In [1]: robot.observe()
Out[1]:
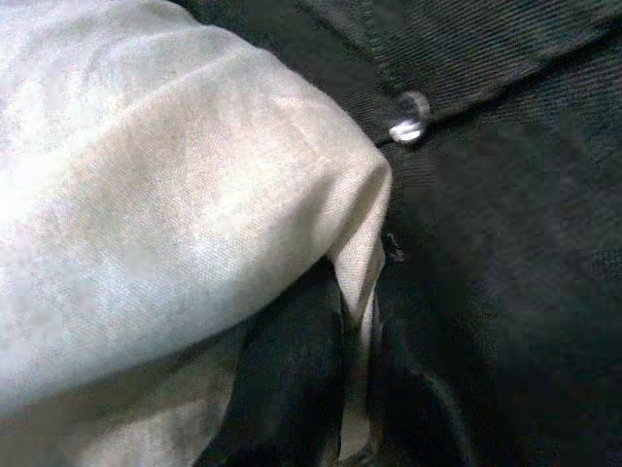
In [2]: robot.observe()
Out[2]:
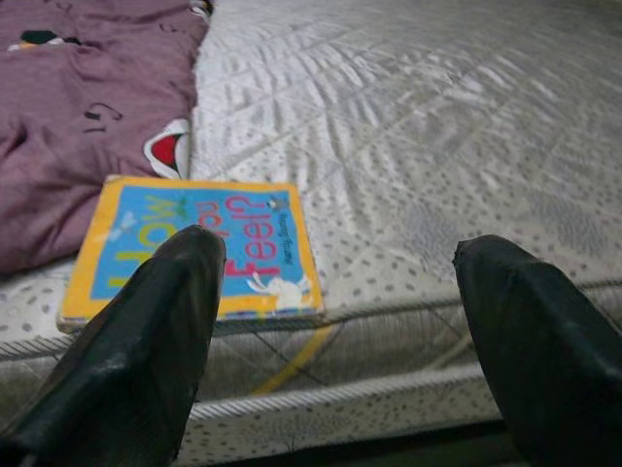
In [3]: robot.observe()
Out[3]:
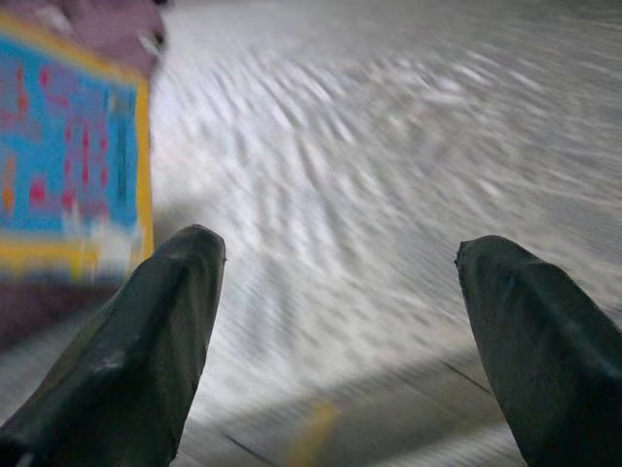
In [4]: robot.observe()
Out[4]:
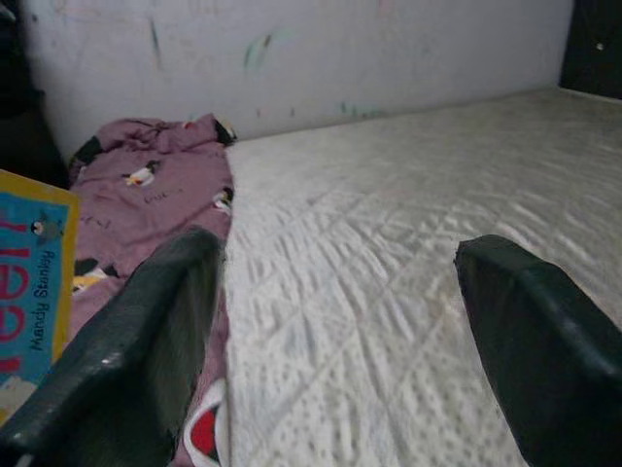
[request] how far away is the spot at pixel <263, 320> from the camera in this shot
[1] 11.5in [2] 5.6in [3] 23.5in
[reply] 3
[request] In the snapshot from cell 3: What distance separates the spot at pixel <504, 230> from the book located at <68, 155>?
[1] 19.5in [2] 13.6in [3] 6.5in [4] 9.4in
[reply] 2
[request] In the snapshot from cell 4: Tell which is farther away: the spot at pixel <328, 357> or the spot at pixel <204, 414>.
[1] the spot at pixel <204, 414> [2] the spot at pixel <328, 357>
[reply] 2
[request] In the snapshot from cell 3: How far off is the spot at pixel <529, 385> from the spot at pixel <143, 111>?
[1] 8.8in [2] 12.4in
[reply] 2
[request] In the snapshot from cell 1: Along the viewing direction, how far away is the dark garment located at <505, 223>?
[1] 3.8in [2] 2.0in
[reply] 1
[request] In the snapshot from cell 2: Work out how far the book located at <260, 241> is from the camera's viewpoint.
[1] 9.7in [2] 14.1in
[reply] 2
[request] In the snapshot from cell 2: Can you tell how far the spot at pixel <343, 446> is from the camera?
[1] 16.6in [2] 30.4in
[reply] 1
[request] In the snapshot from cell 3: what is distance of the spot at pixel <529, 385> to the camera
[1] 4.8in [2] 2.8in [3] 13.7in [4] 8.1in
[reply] 2
